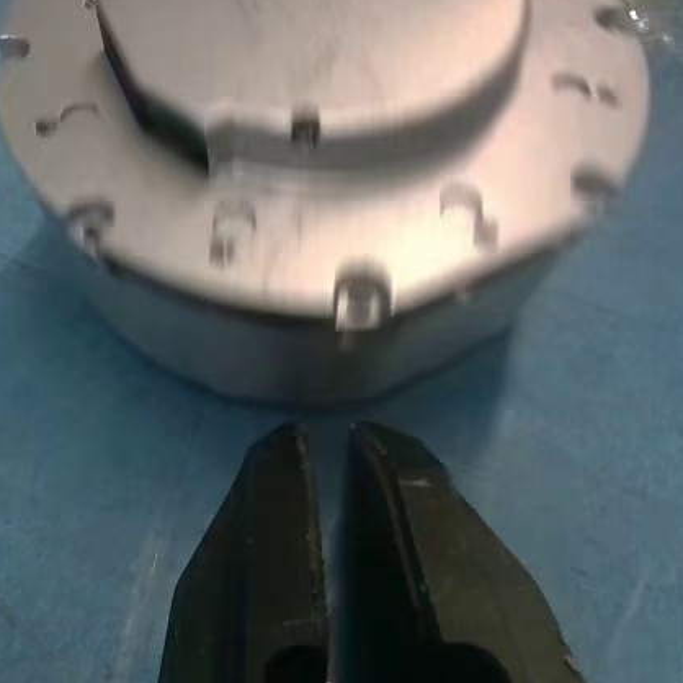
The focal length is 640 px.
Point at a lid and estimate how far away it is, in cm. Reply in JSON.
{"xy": [309, 59], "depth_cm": 7.9}
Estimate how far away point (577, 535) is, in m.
0.10
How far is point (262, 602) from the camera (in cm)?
6.2
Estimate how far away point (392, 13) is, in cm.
8.2
